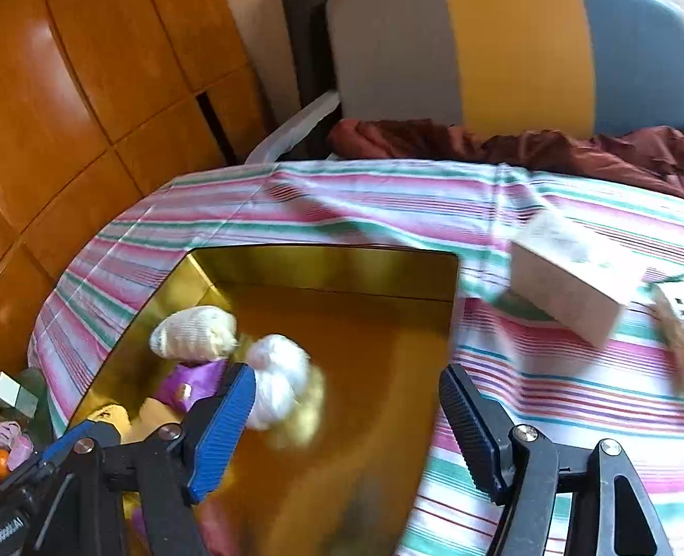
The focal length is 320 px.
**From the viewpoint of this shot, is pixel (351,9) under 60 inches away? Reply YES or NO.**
YES

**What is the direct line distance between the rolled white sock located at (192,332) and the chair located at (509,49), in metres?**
0.896 metres

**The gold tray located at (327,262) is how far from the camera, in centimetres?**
25.5 centimetres

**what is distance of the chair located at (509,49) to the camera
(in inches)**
22.6 inches

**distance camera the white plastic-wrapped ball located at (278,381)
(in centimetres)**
19.6 centimetres

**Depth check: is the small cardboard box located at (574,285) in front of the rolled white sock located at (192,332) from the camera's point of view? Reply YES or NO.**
YES

